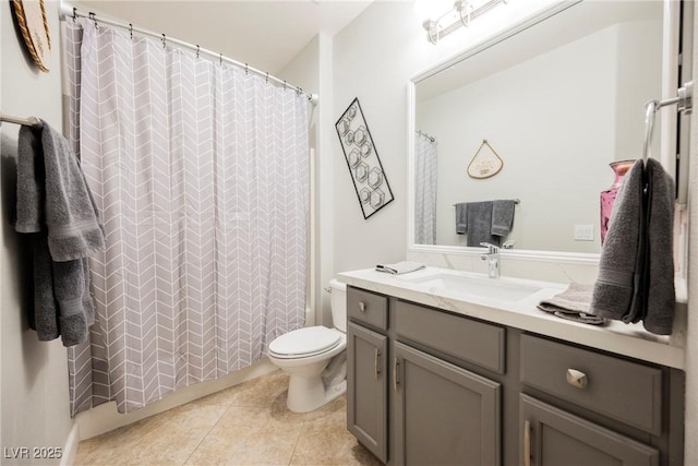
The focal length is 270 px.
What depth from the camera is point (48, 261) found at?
2.79 ft

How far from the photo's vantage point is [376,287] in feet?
3.82

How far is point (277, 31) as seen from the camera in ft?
6.97

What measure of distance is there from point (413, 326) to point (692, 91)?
923 millimetres

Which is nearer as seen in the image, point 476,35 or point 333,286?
point 476,35

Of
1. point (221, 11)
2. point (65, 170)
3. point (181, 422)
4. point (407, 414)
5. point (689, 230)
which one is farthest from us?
point (221, 11)

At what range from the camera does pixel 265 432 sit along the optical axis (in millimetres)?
1482

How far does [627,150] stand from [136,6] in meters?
2.87

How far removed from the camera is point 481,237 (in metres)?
1.35

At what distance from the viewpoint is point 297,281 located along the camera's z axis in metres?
2.12

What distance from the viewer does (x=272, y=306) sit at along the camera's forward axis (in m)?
1.99

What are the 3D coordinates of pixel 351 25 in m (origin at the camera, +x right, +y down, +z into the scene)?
(0.02, -1.52, 2.01)

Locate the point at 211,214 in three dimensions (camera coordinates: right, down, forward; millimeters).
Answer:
(-856, -115, 1701)

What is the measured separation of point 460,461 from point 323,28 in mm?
2661

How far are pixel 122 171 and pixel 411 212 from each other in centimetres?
158

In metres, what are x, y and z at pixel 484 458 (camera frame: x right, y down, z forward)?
(0.41, 0.67, 0.82)

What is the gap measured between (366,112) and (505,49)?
0.88 meters

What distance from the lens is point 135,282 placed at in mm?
1458

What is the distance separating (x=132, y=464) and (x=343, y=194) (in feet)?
6.22

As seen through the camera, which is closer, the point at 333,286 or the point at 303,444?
the point at 303,444

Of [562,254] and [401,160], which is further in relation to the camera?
[401,160]

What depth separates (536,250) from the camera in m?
1.17

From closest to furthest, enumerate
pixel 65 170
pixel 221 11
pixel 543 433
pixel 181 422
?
1. pixel 543 433
2. pixel 65 170
3. pixel 181 422
4. pixel 221 11
